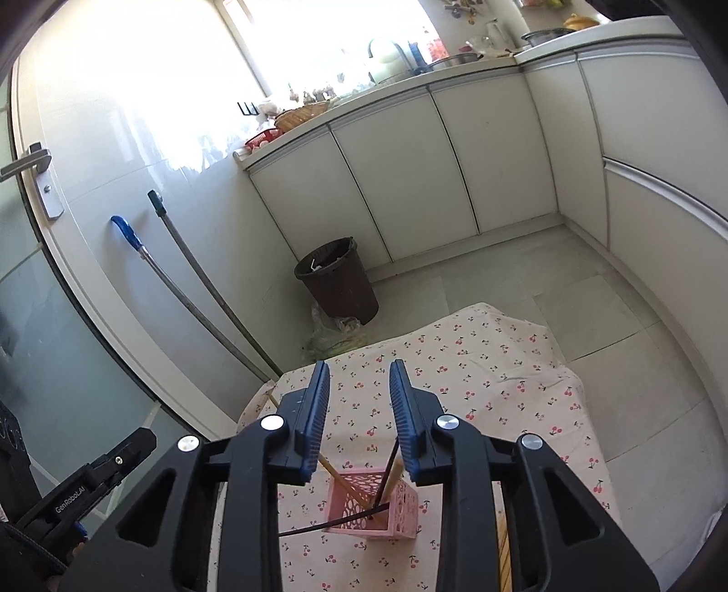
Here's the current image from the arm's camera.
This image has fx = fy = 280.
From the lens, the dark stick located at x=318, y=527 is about 21 cm away.
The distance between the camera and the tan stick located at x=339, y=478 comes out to 26 cm.
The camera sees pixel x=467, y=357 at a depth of 43 cm.
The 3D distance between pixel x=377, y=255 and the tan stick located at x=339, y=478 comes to 103 cm.
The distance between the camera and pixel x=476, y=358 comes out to 42 cm.
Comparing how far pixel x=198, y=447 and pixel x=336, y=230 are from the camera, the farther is pixel x=336, y=230.
